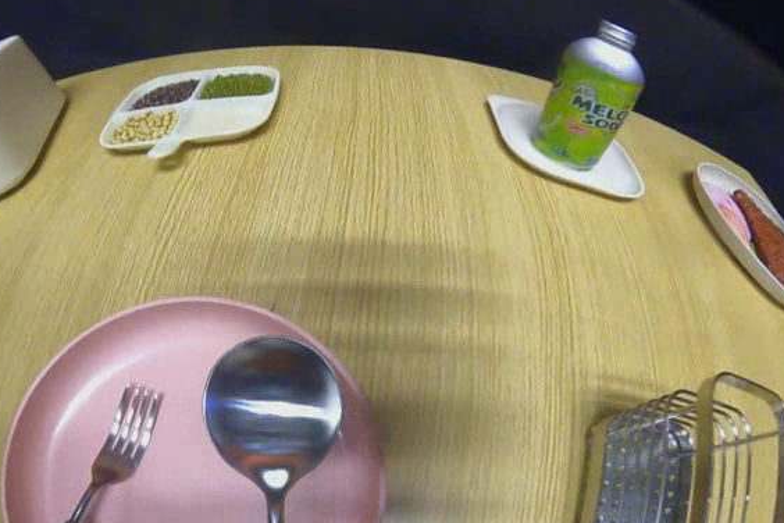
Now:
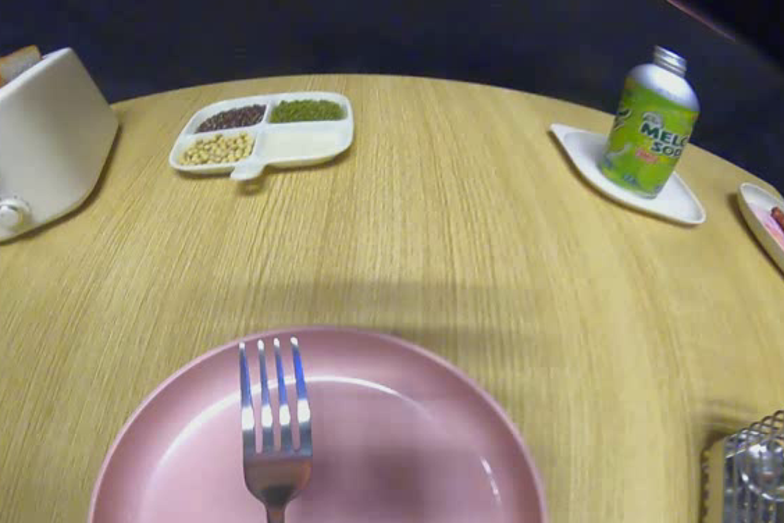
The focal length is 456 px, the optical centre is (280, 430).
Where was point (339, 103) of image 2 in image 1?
[271, 77]
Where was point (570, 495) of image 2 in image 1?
[431, 461]
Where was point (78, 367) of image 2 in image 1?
[6, 336]
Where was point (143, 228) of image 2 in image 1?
[71, 204]
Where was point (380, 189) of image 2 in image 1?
[289, 162]
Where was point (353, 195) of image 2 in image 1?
[263, 168]
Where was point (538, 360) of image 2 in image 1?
[414, 331]
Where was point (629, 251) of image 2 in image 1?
[541, 222]
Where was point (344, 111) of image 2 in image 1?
[271, 86]
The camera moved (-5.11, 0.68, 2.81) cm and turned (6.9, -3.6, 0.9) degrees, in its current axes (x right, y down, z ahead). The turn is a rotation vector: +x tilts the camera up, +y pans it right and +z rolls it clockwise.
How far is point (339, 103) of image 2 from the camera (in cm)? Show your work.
Match in image 1: (271, 77)
Lens distortion: too large to triangulate
Depth by eye ≈ 33.2 cm
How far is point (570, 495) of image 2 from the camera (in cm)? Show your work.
Match in image 1: (431, 461)
Lens distortion: too large to triangulate
Depth by eye ≈ 19.4 cm
